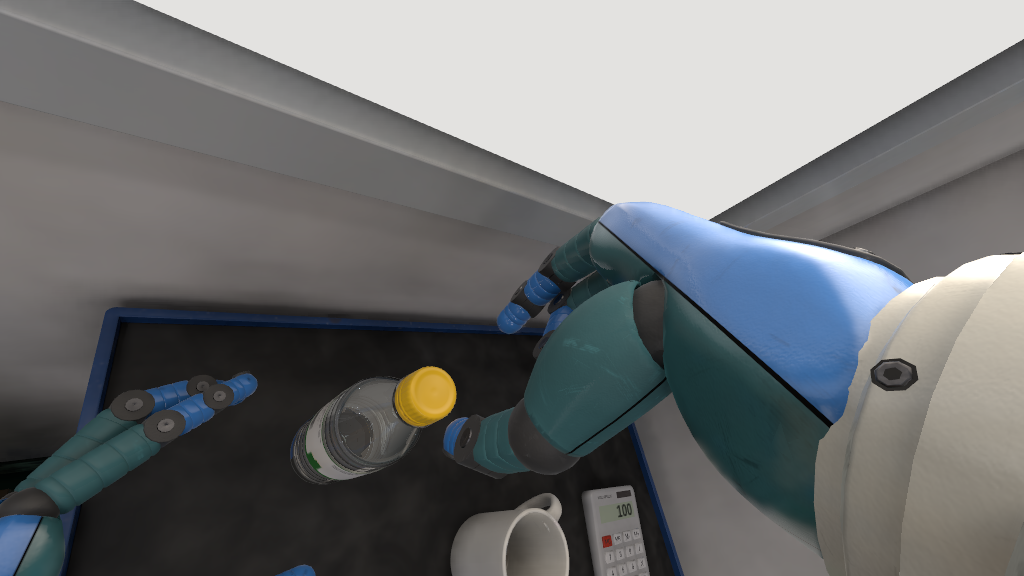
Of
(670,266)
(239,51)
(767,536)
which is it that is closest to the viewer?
(670,266)

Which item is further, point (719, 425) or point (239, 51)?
point (239, 51)

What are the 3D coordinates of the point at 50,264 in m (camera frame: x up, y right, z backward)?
(0.016, -0.317, -0.255)

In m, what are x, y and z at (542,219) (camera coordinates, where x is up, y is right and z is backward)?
(0.050, 0.022, -0.273)

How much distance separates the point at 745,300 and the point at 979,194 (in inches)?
24.86

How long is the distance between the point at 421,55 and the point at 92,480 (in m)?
0.233

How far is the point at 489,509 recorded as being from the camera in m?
0.429

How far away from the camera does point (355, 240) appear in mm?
303

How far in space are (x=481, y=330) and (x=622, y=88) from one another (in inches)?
14.70

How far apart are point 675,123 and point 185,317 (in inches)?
16.73

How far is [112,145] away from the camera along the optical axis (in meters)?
0.188

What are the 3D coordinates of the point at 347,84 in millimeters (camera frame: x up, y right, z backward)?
(99, -80, -181)

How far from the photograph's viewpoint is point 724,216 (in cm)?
38.4

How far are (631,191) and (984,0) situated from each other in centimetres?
21.7

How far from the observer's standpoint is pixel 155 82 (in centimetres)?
13.6

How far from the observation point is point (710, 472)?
2.017 ft

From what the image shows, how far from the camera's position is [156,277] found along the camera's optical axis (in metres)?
0.292

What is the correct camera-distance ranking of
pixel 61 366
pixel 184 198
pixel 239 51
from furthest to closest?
pixel 61 366, pixel 184 198, pixel 239 51

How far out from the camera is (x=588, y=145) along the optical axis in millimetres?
255

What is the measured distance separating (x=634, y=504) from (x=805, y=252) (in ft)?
1.973

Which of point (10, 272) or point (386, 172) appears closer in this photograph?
point (386, 172)

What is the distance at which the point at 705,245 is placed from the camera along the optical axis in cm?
7.8
